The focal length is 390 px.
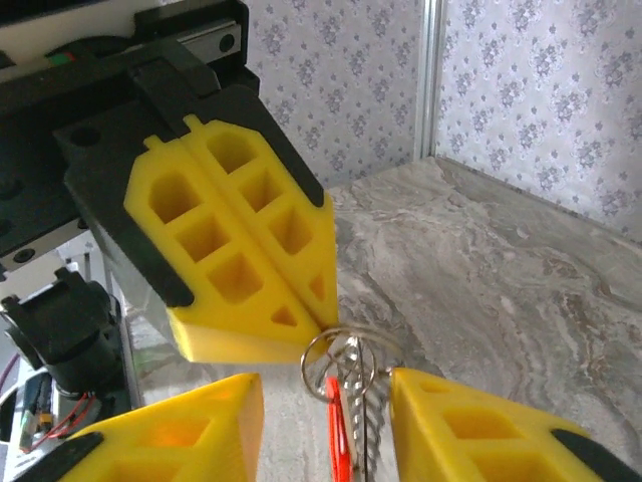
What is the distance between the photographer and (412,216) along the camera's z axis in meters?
0.71

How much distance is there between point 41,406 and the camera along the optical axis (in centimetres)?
44.0

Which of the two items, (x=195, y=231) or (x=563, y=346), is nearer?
(x=195, y=231)

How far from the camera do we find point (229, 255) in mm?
90

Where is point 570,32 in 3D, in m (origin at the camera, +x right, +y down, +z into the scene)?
(0.389, -0.327, 0.608)

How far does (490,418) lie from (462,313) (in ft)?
1.51

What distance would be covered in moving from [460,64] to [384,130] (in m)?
0.20

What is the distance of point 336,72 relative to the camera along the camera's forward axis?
776 millimetres

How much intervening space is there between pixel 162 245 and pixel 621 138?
0.72 m

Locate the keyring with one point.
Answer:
(322,340)

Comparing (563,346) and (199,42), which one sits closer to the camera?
(199,42)

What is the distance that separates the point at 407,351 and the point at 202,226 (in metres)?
0.41

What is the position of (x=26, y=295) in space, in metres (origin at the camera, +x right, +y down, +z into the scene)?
(-0.279, 0.051, 0.366)

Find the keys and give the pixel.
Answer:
[362,423]

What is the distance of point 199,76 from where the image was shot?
10.0cm

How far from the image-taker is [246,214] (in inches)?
3.71

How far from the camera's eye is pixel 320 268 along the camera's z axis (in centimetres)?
10.0

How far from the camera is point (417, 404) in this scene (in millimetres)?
74

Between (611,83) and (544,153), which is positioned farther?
(544,153)
